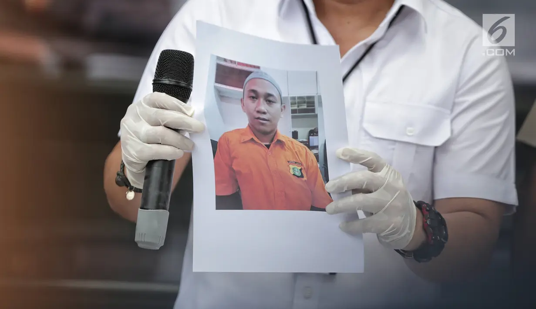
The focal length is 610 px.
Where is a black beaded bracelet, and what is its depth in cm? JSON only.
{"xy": [125, 182], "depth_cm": 77.6}
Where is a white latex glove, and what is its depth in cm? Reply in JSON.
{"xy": [374, 199], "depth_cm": 76.4}
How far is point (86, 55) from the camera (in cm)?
90.8
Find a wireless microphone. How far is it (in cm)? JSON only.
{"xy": [162, 169], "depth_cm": 66.6}
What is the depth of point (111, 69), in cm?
90.7
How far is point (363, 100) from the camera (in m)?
0.860
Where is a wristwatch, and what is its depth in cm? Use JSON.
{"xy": [432, 234], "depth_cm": 82.5}
